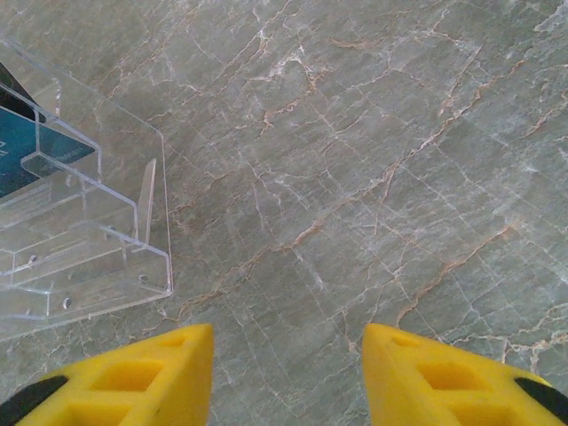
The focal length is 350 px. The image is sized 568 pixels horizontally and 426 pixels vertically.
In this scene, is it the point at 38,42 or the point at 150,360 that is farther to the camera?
the point at 38,42

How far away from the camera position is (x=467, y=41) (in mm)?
157

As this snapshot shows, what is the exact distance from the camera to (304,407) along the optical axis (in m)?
0.147

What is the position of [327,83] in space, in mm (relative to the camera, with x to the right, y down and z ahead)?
(21, -66, 181)

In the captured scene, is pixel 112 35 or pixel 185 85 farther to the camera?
pixel 112 35

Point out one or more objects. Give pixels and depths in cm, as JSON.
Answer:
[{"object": "rack", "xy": [80, 240], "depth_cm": 21.2}]

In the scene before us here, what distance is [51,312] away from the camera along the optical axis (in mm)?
220

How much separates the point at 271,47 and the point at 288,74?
0.025 m

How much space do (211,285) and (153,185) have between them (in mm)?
77

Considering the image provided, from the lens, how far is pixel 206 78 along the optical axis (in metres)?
0.218

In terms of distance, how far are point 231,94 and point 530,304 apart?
179 millimetres

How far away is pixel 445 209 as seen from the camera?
144 millimetres

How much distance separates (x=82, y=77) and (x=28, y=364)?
0.691ft

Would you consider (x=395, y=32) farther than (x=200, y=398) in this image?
Yes

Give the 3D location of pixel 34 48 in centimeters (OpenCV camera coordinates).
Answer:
(-23.3, -14.8, 31.5)

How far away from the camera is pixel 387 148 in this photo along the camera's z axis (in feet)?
0.525

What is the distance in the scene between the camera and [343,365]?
0.145 meters

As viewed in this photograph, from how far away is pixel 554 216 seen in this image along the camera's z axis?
128 mm
